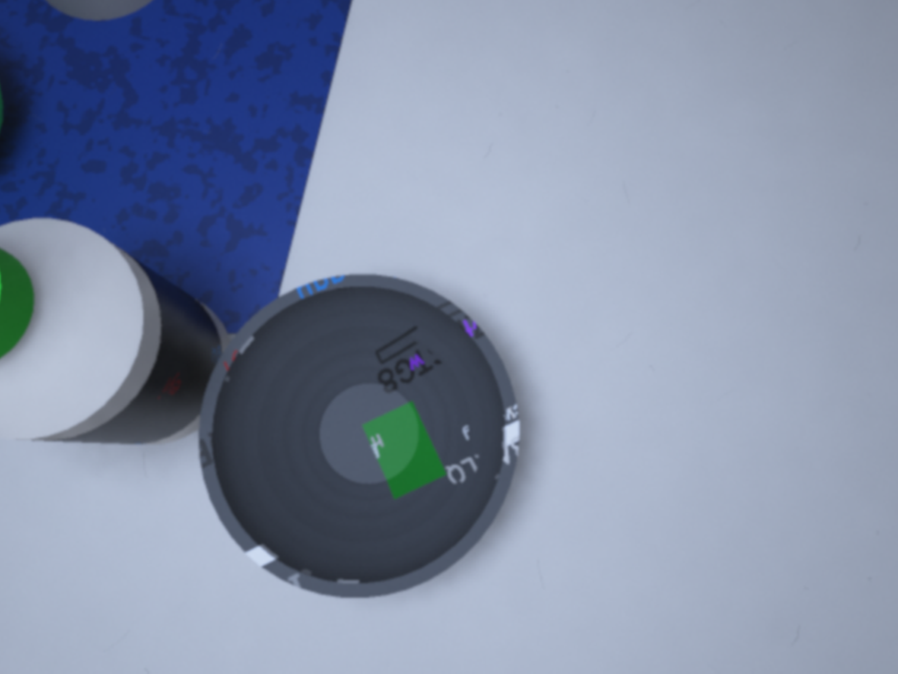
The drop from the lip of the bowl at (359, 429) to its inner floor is 0.038m.
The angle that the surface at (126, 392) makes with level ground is 90 deg.
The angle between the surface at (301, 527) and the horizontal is 51 deg.
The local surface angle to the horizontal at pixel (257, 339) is 72 deg.
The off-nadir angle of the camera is 10 deg.
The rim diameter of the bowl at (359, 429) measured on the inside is 0.097m.
